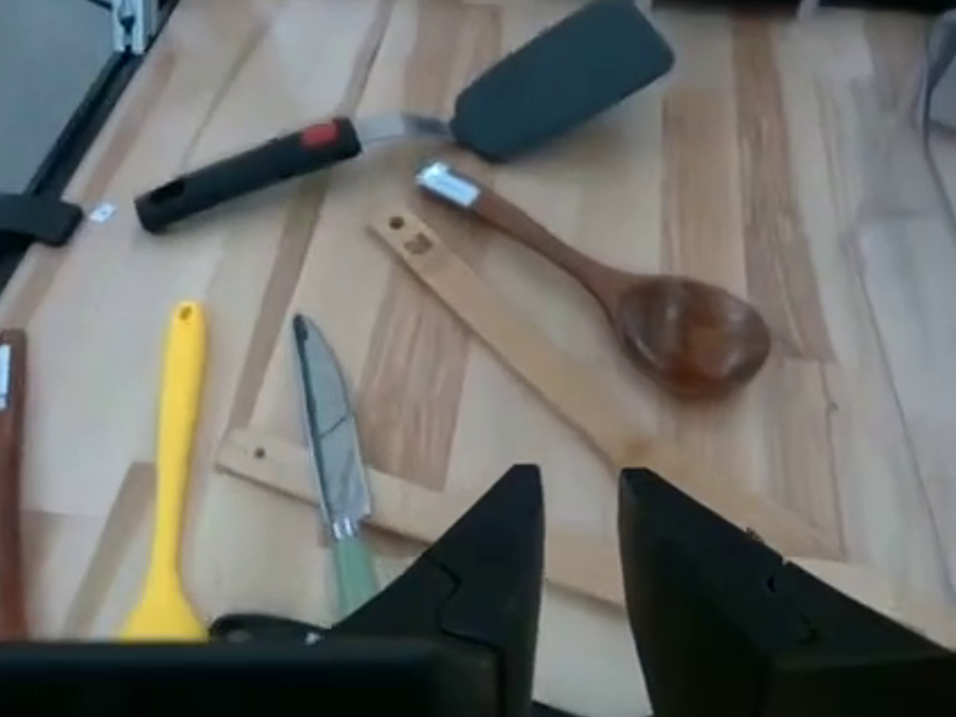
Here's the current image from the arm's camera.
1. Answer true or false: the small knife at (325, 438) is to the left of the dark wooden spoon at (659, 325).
true
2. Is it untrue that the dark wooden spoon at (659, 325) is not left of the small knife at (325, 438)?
no
